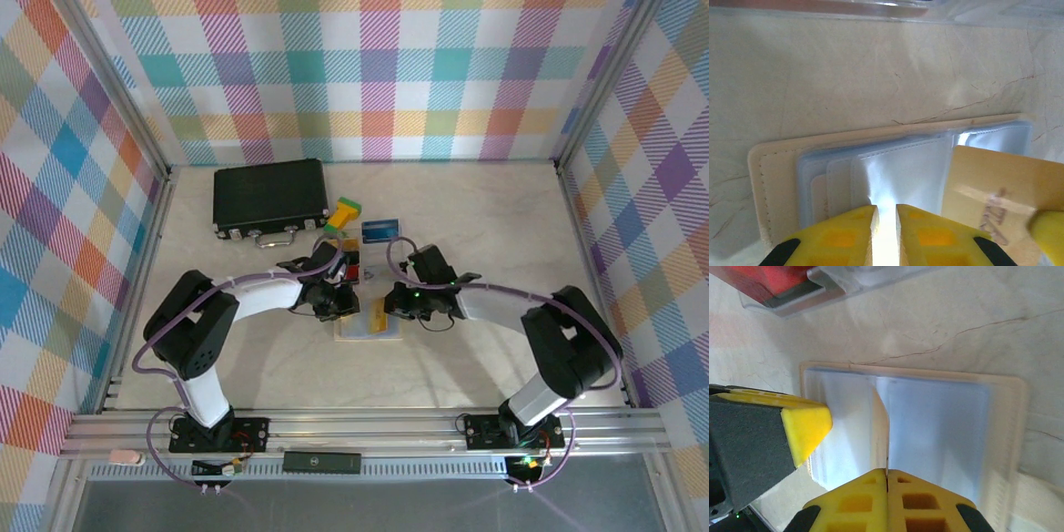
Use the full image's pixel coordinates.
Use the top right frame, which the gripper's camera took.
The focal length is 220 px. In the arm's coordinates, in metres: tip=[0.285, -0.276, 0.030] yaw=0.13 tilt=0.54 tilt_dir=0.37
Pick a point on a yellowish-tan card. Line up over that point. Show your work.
Yellowish-tan card: pixel (997, 188)
Where the gripper would land: (876, 206)
Offset right in the image ≈ 0.047 m
Offset up in the image ≈ 0.008 m
Image right, in the arm's axes = (cos(yaw), sin(yaw)) = (cos(0.13), sin(0.13)) = (0.992, 0.130)
Image up, in the arm's axes = (-sin(yaw), cos(yaw)) = (-0.130, 0.992)
Move = offset right · image right + offset up · image up = 0.047 · (0.992, 0.130) + 0.008 · (-0.130, 0.992) = (0.046, 0.014) m
Target = tip + move = (0.285, -0.276) + (0.046, 0.014) = (0.331, -0.262) m
Distance to move = √(0.046² + 0.014²) = 0.048 m
Lined up before moving (within 0.02 m)? 0.048 ≥ 0.02, so no
